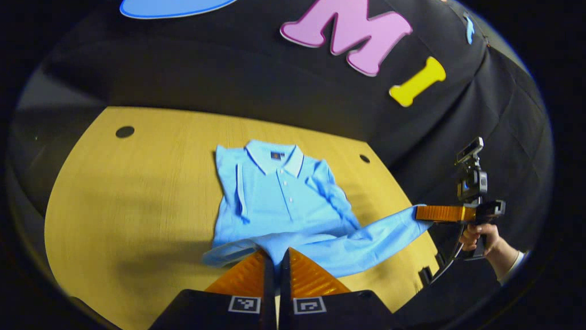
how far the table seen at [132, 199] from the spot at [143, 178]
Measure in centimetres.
Best guess: 6.0 cm.
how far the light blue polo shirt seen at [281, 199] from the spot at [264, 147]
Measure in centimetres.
Best guess: 18.6 cm.
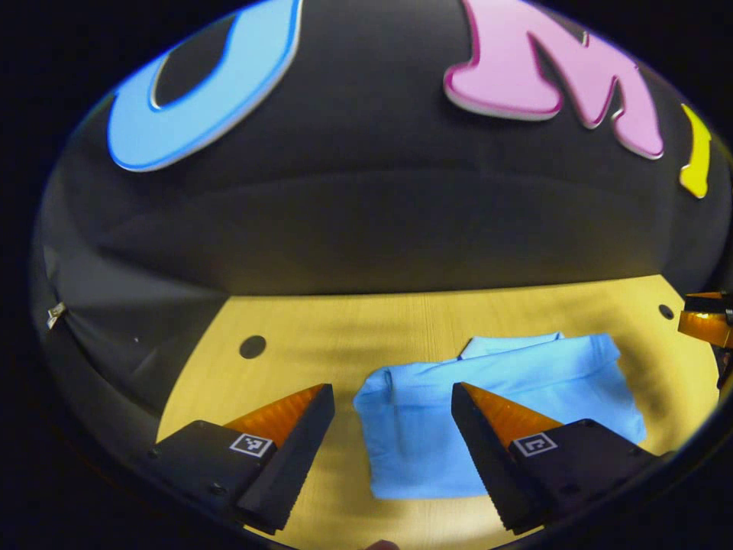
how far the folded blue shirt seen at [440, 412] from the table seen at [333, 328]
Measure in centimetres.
Best guess: 24.0 cm.
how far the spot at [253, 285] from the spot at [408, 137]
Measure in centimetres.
Best guess: 39.8 cm.
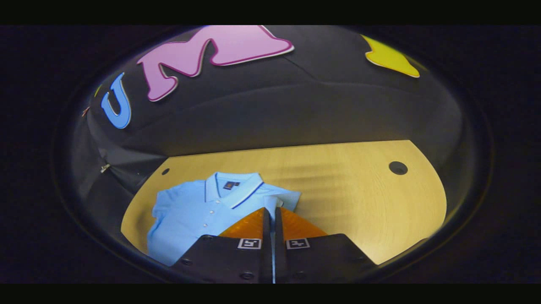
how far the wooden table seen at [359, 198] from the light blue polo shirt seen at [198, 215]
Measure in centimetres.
Best guess: 35.9 cm.
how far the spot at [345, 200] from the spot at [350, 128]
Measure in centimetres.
Best guess: 22.7 cm.
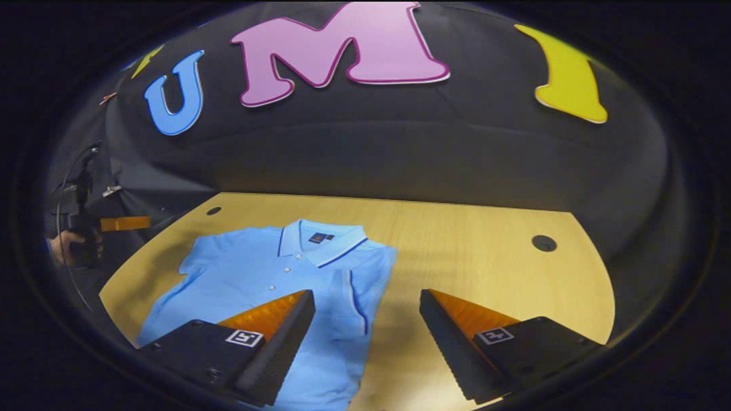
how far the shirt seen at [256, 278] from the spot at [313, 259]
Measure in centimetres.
Best guess: 11.0 cm.
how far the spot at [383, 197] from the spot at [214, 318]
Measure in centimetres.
Best guess: 44.7 cm.
